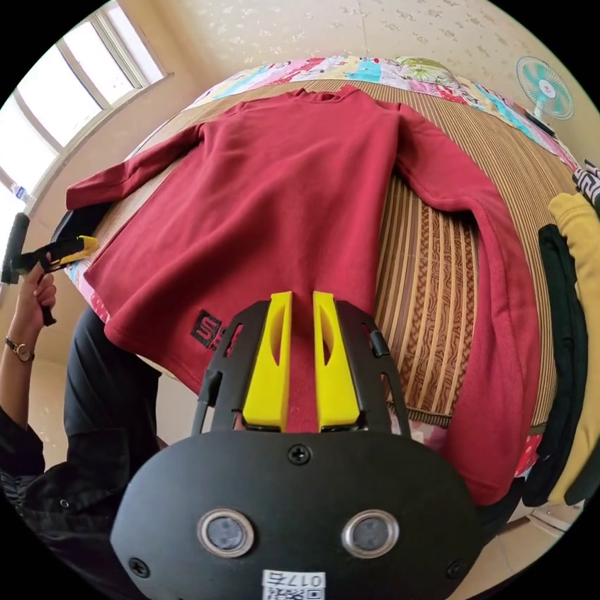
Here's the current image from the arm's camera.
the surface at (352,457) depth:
4.3 centimeters
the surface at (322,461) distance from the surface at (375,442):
1.6 centimeters
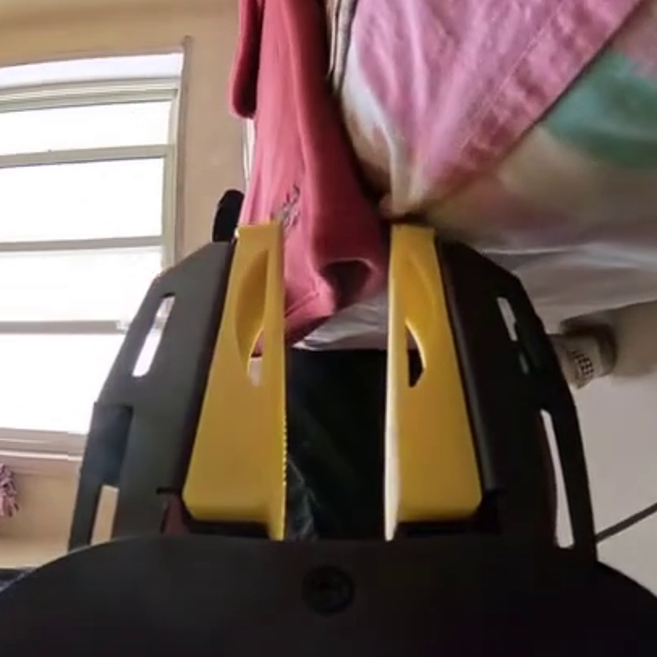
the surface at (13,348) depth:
218.1 centimeters
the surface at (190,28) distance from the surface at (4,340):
205.9 centimeters
